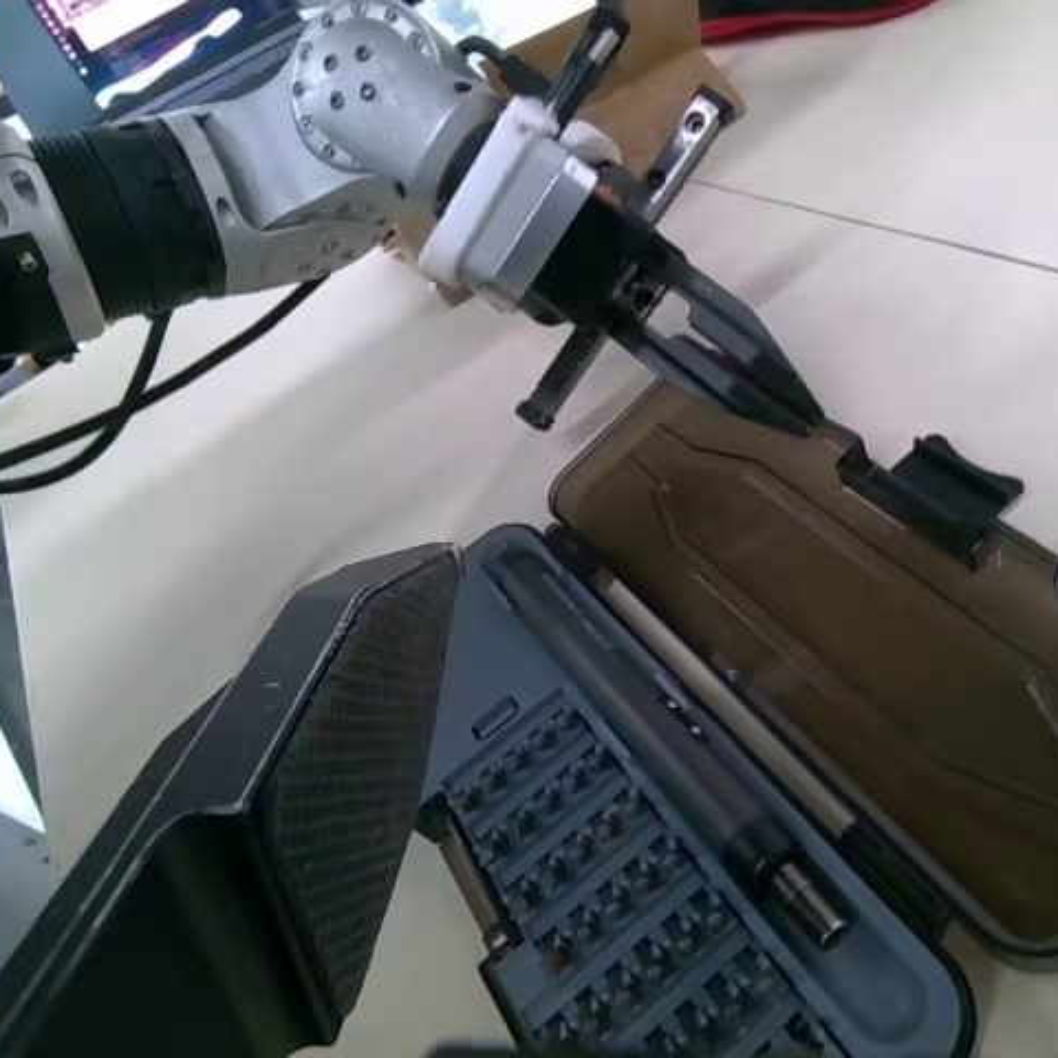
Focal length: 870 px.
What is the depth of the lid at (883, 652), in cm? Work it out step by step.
Physical size ≈ 8.1 cm
Edges: (792, 742), (1006, 532)
Apparent size = √((1006 − 792)² + (742 − 532)²) = 300 px
Depth = focal length × physical size / apparent size = 870 × 8.1 / 300 = 23.5 cm
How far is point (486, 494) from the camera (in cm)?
33.9
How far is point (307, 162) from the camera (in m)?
0.28
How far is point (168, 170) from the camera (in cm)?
27.0
